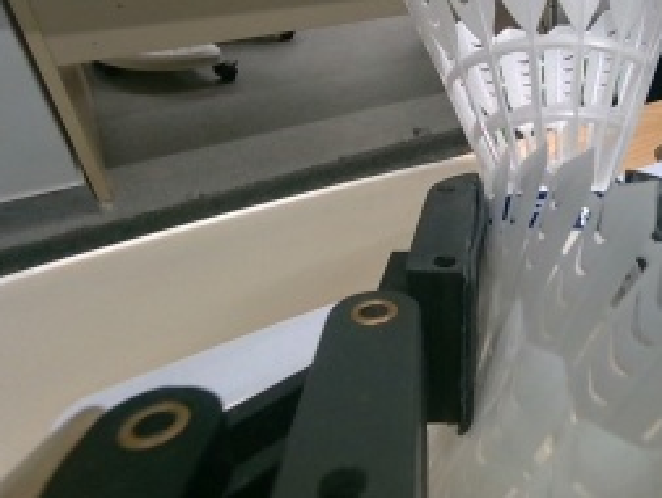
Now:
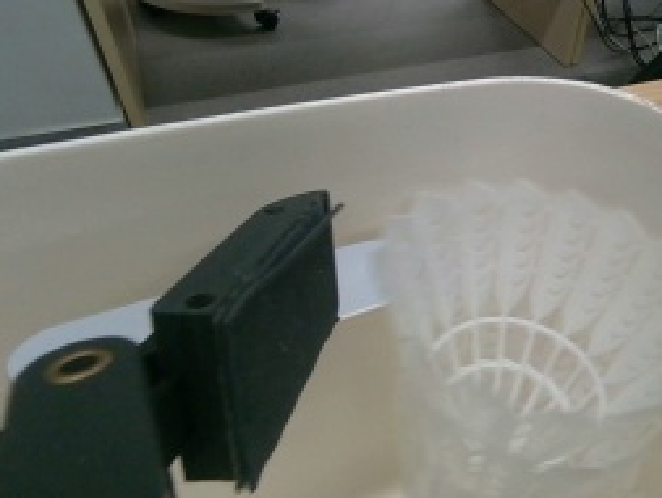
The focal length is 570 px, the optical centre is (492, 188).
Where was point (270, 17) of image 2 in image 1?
[229, 69]
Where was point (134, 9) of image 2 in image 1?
[90, 70]
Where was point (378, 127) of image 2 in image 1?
[349, 209]
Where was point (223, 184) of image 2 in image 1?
[227, 267]
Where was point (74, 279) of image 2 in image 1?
[110, 354]
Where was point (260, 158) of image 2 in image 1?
[256, 243]
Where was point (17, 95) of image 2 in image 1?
out of view
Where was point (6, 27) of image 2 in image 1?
out of view
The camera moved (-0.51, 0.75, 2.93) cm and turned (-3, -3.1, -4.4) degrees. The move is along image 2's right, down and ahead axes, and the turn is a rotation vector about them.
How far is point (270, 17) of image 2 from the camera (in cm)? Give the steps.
Match in image 1: (229, 69)
Lens distortion: small
Corrected for the turn = (229, 69) rotated by (3, 3.1, 4.4) degrees = (273, 22)
Shift in y = 22 - 17 = 5 px, too small to triangulate
Depth by eye ≈ 164.0 cm
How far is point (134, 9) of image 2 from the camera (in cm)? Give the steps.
Match in image 1: (90, 70)
Lens distortion: small
Corrected for the turn = (90, 70) rotated by (3, 3.1, 4.4) degrees = (141, 14)
Shift in x = 141 - 134 = 7 px, too small to triangulate
Depth by eye ≈ 167.5 cm
